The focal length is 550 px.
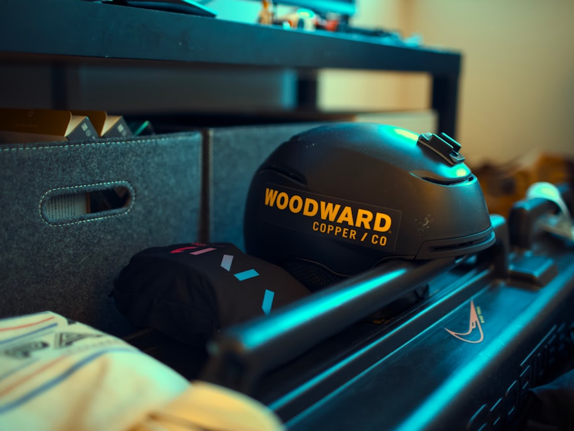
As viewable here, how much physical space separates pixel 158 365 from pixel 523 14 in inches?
77.8

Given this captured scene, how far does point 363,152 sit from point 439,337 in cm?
22

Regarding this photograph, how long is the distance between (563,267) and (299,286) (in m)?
0.51

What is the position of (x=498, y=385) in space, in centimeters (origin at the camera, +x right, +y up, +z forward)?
(21, -17, 55)

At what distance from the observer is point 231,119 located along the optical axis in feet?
3.79

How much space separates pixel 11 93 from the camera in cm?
125

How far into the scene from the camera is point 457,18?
6.86 ft

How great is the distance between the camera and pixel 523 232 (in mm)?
917

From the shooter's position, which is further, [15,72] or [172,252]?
[15,72]

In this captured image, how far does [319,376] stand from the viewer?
485 mm

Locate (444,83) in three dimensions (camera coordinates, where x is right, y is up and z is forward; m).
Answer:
(0.39, 0.32, 1.35)

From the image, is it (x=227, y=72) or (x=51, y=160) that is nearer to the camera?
(x=51, y=160)

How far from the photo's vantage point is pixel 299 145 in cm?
65

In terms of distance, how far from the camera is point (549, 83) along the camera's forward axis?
1.94 meters

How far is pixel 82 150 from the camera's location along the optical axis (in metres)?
0.58

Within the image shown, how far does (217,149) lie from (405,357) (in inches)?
15.2

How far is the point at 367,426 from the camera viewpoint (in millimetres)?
432

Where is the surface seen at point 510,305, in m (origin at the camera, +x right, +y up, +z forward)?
(0.28, -0.11, 0.70)

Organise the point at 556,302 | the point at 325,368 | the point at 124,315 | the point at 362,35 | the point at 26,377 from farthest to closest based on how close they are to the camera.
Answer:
the point at 362,35
the point at 556,302
the point at 124,315
the point at 325,368
the point at 26,377

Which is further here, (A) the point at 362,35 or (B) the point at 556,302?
(A) the point at 362,35

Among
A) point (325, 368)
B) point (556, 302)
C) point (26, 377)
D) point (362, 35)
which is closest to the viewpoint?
point (26, 377)

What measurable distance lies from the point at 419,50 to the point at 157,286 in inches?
30.7

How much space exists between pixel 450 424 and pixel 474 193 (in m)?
0.26
